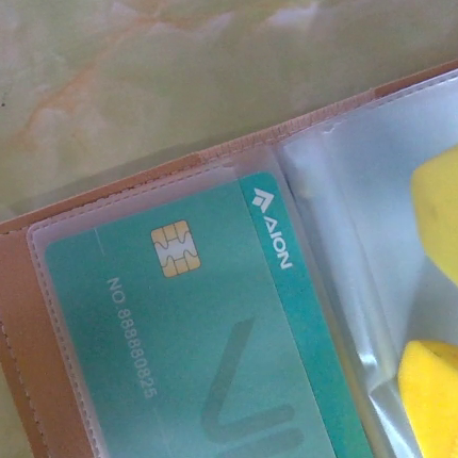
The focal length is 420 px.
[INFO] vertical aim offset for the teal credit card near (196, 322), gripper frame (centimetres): 0.5 up
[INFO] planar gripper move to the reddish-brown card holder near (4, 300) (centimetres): 4.4 left, 0.4 up
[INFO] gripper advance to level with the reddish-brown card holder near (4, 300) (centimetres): 0.6
